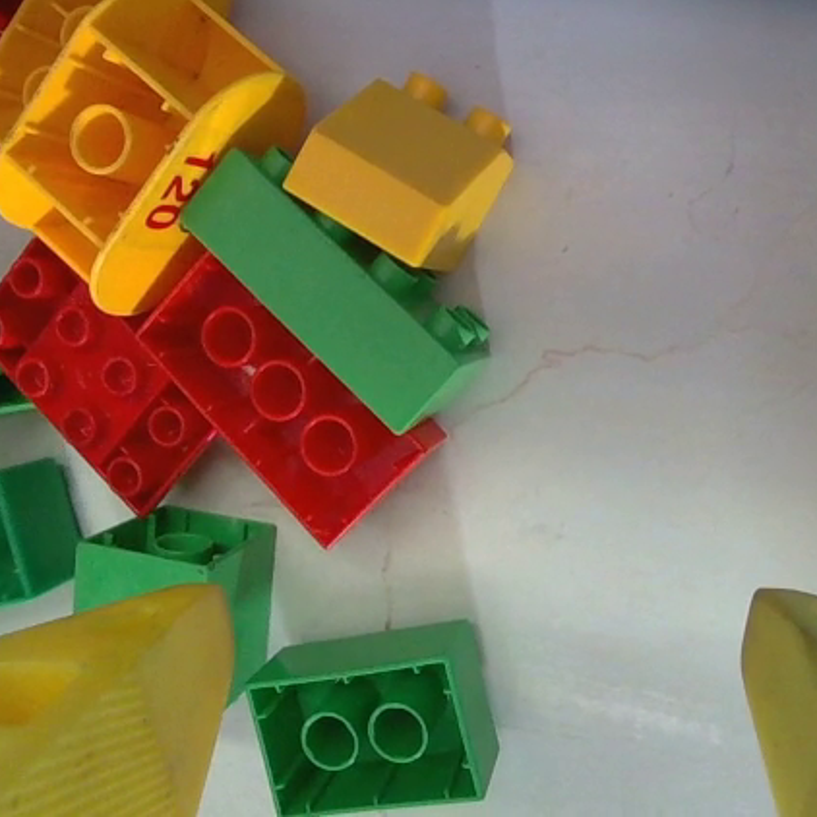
Q1. Looking from the green cube located at x=175, y=556 in the image, is the green brick located at x=376, y=721 up or down?
A1. down

Q2. Must the green cube located at x=175, y=556 go left or right to be in the horizontal centre of the picture?
A2. right

Q3. Toward the green cube located at x=175, y=556: must the green brick located at x=376, y=721 shift left or right in the frame?
A3. left

Q4. To widen the gap from the yellow brick located at x=411, y=177, which vertical direction should the gripper move in the picture?
A4. down

Q5. Gripper needs to line up with the yellow brick located at x=411, y=177. Right or left?
A5. left

